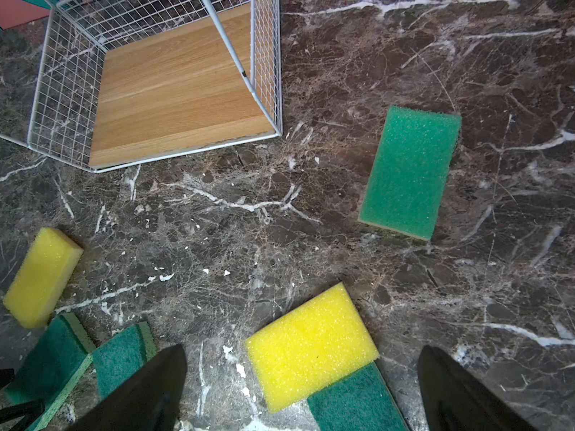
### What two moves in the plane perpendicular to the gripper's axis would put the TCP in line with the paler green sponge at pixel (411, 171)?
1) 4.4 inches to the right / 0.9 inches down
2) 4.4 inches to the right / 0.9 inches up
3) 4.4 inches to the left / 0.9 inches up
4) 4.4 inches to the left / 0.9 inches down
2)

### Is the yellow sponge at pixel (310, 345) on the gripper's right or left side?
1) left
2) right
2)

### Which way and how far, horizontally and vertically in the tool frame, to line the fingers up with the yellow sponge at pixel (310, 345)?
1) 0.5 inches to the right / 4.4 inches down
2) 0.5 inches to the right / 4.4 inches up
1)

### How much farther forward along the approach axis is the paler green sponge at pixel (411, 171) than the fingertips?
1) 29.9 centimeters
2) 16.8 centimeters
2)

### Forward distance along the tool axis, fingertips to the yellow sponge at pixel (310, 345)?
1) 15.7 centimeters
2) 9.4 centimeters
2)

